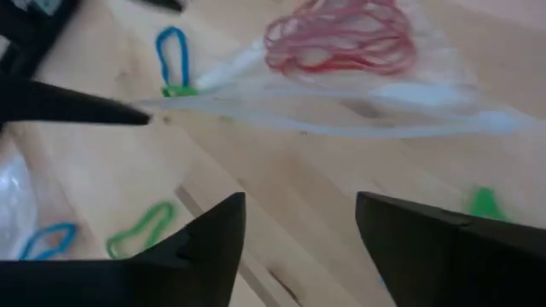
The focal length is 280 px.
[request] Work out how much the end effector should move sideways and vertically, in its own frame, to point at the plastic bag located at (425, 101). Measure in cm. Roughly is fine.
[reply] right 8 centimetres, up 3 centimetres
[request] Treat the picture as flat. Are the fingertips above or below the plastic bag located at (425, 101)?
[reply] below
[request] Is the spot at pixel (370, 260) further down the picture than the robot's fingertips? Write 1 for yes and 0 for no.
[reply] 1
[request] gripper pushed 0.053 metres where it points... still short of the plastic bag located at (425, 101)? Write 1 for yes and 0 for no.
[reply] 1
